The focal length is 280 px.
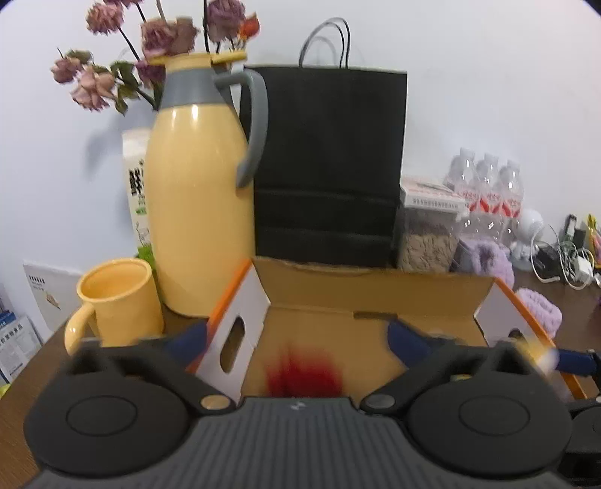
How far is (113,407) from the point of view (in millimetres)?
47

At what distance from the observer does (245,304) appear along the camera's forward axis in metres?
0.289

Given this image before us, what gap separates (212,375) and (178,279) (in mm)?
148

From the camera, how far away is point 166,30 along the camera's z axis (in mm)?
239

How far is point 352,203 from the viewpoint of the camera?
0.421 meters

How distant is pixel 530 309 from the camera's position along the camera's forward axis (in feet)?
0.920

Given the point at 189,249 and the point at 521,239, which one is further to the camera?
the point at 521,239

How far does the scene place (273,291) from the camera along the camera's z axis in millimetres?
347

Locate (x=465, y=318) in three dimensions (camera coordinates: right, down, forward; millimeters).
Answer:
(229, 93, 333)

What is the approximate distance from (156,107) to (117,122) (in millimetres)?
236

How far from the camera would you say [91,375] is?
5.6 centimetres

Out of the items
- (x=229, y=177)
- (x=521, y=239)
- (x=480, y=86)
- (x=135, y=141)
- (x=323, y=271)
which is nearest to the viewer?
(x=229, y=177)

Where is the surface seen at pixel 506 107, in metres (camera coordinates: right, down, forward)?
(0.436, -0.303, 0.413)

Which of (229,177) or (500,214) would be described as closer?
(229,177)

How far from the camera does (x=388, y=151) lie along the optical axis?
0.379 m

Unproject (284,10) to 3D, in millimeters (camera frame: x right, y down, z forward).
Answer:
(-28, -453, 383)

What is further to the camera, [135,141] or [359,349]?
[135,141]

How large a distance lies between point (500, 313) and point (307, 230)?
1.025 feet

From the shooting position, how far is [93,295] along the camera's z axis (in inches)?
10.29

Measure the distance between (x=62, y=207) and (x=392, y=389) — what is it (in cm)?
89.2

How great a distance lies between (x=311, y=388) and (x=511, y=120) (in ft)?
2.052

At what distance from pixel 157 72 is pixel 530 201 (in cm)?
77.3

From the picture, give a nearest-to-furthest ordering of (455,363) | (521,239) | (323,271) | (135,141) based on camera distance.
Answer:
(455,363), (323,271), (135,141), (521,239)
